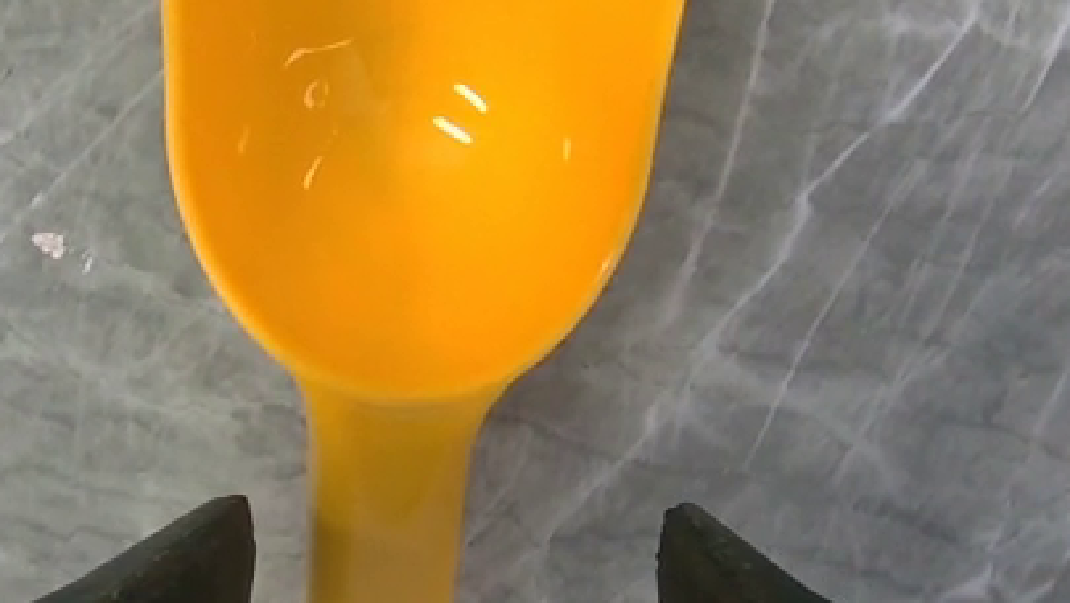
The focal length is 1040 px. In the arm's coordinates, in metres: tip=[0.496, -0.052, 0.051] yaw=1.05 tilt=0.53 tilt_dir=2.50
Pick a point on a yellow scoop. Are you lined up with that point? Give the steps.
Yellow scoop: at (413, 62)
Spot straight below the gripper: (448, 522)
Offset right in the image ~ -0.003 m
Offset up in the image ~ 0.063 m
Image right, in the arm's axes = (cos(yaw), sin(yaw)) = (cos(1.05), sin(1.05)) = (0.498, 0.867)
Image up, in the arm's axes = (-sin(yaw), cos(yaw)) = (-0.867, 0.498)
Move = offset right * image right + offset up * image up = -0.003 * (0.498, 0.867) + 0.063 * (-0.867, 0.498) = (-0.056, 0.029) m
Goal = tip + move = (0.496, -0.052) + (-0.056, 0.029) = (0.440, -0.023) m
Length of the move = sqrt((-0.056)**2 + 0.029**2) = 0.063 m
Lined up (within 0.02 m)? 0.063 >= 0.02, so no
